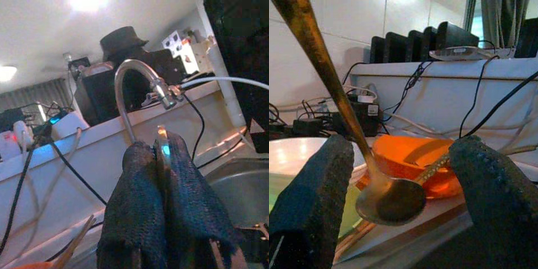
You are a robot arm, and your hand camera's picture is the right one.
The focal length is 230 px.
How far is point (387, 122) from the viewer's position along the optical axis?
0.699 metres

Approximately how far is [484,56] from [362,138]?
42.0 cm

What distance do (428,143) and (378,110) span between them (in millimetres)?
278

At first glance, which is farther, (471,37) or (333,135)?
(471,37)

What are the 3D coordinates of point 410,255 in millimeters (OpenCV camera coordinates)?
(7, 119, 223)

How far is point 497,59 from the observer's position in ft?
1.477

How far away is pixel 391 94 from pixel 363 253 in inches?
21.31

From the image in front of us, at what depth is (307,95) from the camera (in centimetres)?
74.2

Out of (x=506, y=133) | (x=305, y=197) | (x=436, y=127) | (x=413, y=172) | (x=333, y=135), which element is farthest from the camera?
(x=436, y=127)

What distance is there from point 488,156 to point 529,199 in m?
0.021

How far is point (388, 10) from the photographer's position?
878mm

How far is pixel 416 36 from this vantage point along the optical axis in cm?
68.7

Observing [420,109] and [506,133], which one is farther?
[420,109]

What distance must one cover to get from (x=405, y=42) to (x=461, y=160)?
72.8 cm

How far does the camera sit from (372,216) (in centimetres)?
14.2

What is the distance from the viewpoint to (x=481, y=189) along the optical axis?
3.17 inches

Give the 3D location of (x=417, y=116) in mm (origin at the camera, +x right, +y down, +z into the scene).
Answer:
(38, -50, 618)

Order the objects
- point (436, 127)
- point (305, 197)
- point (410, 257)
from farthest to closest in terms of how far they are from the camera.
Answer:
point (436, 127) > point (410, 257) > point (305, 197)

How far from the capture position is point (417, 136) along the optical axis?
605 mm

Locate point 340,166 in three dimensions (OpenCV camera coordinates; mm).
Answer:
(-23, 12, 82)

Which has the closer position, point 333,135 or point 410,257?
point 333,135

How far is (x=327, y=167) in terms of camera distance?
7.3cm

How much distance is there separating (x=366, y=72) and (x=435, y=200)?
1.825 feet
